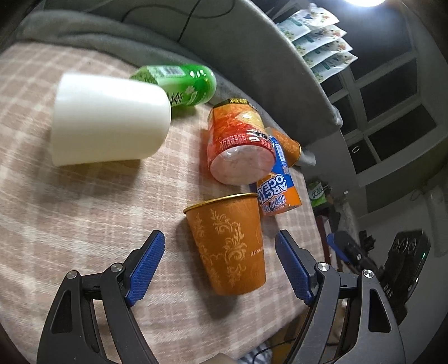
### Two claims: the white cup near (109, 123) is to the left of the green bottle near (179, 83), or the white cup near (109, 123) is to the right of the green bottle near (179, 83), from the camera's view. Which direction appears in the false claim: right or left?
right

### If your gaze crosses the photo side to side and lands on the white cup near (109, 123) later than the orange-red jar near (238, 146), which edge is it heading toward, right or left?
left

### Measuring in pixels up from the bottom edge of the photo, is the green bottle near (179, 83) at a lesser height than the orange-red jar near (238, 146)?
no

